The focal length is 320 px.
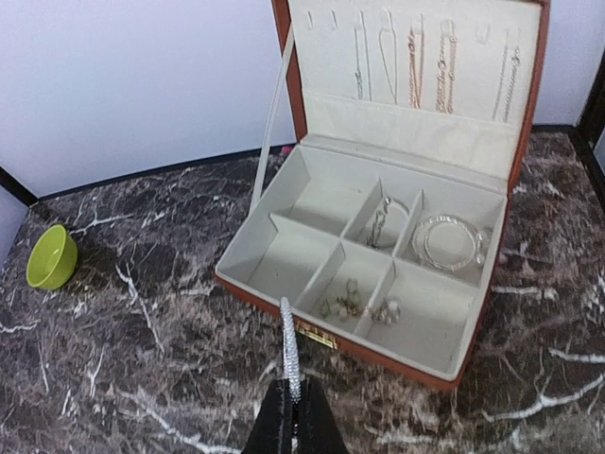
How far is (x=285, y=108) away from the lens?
40.7 cm

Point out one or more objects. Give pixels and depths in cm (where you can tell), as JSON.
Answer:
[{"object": "thin silvery bangle", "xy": [291, 348]}, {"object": "chain bracelet", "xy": [382, 223]}, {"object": "open red-brown jewelry box", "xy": [274, 265], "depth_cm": 34.5}]

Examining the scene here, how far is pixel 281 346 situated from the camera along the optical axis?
300mm

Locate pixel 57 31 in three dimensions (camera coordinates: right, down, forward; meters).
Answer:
(-0.319, -0.264, 0.300)

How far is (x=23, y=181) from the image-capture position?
2.050ft

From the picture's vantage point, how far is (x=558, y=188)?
0.288m

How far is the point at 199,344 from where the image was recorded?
324 millimetres

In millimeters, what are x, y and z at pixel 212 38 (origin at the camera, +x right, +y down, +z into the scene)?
(-94, -219, 324)

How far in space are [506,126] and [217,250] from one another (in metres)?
0.334

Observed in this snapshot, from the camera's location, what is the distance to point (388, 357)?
8.36 inches

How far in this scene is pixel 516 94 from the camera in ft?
0.662

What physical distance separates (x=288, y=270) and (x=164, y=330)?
0.165 m

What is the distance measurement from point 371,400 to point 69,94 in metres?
0.573

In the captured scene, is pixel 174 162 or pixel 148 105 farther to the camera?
pixel 174 162

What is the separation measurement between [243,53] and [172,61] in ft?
0.311

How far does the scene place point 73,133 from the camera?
0.475 m

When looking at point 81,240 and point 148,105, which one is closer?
point 148,105

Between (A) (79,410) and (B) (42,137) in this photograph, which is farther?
(B) (42,137)
